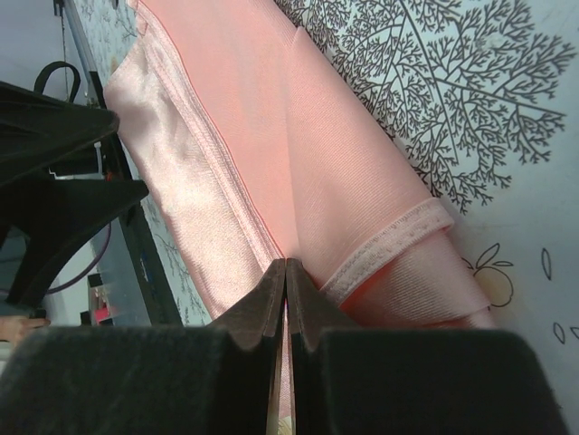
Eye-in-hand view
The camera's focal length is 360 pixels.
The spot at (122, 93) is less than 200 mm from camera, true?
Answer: No.
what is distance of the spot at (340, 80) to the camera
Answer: Around 113 mm.
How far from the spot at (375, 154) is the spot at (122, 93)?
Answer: Around 215 mm.
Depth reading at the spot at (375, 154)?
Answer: Around 101 mm.
